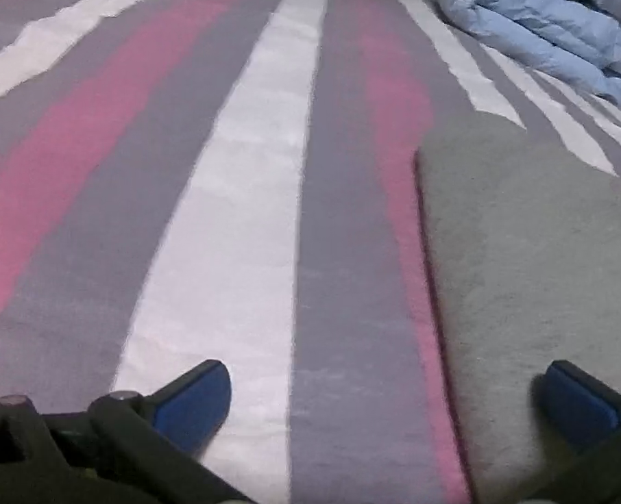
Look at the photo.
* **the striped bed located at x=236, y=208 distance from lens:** 22.6 cm
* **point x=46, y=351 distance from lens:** 14.1 cm
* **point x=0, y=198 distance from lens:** 19.1 cm
